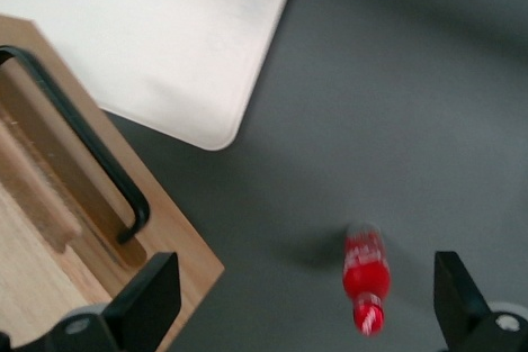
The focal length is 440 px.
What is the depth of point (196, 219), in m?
0.59
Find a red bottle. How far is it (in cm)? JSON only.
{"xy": [365, 277], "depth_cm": 45.0}
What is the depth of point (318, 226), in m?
0.58
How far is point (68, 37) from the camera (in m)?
0.58
